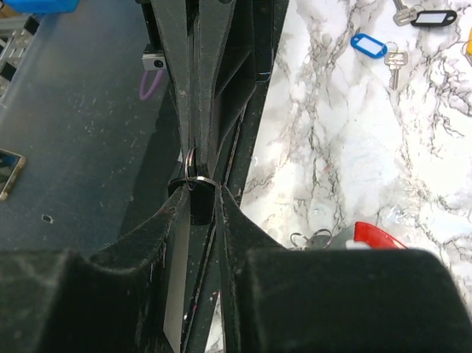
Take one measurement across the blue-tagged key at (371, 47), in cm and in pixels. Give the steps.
Real size ≈ 4.6 cm
Edges: (353, 37), (384, 54)
Size in pixels = √((384 - 353)² + (54 - 37)²) = 35 px
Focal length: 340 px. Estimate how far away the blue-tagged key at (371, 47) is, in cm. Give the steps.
Distance from the camera = focal length · real size / size in pixels = 340 · 4.6 / 35 = 44.7 cm
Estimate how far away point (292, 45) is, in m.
0.458
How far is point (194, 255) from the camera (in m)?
0.394
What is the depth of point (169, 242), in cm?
8.8
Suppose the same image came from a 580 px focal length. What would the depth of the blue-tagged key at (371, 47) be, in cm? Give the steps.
Distance from the camera = focal length · real size / size in pixels = 580 · 4.6 / 35 = 76.2 cm
